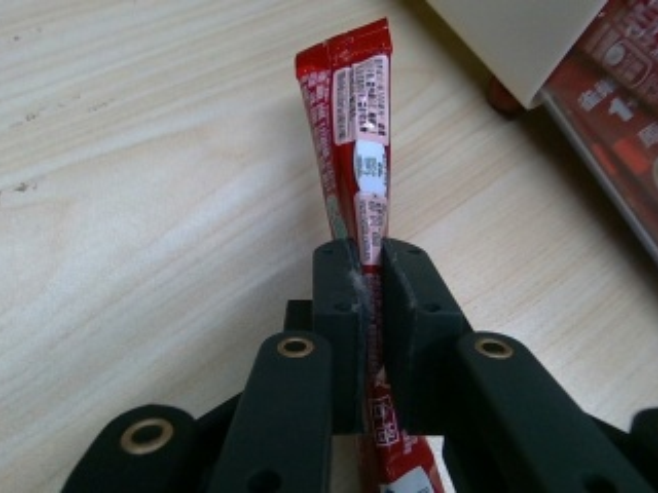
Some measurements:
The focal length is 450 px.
<question>So how far away from us is point (537, 60) in this picture?</question>
<answer>132 mm</answer>
<question>Depth reading at point (163, 270)?</question>
<answer>122 mm</answer>
<question>Depth to point (91, 25), please.</question>
<answer>154 mm</answer>
<question>If I drew a straight line from point (467, 93) to point (554, 327), how long would it be?</question>
<answer>89 mm</answer>
<question>From point (163, 270), how far is point (64, 278)?</question>
<answer>25 mm</answer>
<question>Estimate the real-world distance between point (537, 60) and point (91, 25).</question>
<answer>148 mm</answer>
<question>Find the distance between point (554, 327) and the camera.</question>
<answer>131 mm</answer>
